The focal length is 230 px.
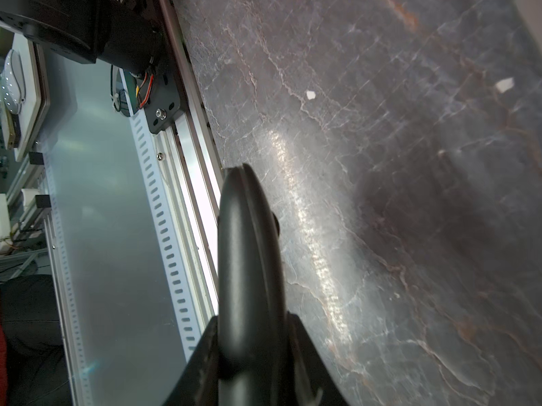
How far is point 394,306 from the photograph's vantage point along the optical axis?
17.4 centimetres

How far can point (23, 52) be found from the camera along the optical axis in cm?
43.7

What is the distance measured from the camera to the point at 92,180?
1.278 ft

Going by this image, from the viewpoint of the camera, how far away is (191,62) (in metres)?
0.260

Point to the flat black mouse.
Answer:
[248, 246]

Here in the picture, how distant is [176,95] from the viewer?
259 mm

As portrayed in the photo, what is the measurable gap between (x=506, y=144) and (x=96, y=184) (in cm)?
51.0

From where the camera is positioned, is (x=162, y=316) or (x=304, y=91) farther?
(x=162, y=316)

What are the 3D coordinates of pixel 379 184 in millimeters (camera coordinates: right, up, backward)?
(78, 13, -174)

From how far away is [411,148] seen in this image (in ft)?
0.538

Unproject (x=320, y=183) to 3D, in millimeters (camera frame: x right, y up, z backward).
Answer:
(40, 15, -195)

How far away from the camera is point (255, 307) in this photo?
6.9 cm

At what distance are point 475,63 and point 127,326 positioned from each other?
489 mm

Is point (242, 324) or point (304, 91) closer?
point (242, 324)

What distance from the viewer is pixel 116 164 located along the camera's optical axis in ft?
1.141

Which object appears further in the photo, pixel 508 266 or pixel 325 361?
pixel 325 361

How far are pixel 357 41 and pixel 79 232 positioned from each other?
21.45 inches

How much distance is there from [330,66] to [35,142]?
743 mm
